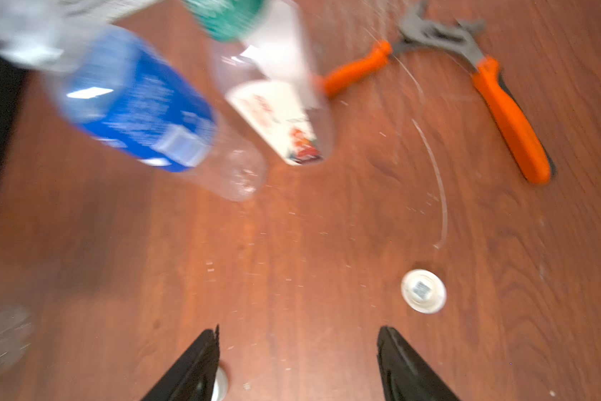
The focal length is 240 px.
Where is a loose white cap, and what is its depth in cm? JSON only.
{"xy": [423, 291], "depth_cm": 19.7}
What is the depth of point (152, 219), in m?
0.311
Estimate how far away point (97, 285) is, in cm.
31.6
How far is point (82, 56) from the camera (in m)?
0.115
